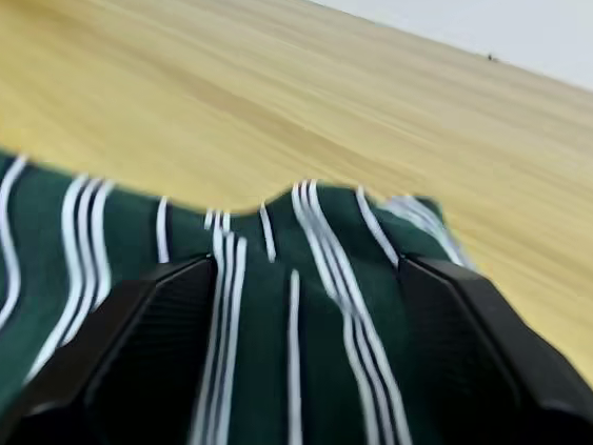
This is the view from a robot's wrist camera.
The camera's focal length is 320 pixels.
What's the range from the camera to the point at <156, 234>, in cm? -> ~11.4cm
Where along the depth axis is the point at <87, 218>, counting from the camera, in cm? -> ~11.1cm
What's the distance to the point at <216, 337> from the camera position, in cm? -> ~9.3cm
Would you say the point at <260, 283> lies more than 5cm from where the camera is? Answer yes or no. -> Yes
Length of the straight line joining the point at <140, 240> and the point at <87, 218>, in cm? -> ~1.9cm
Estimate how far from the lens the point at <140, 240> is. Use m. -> ~0.111m
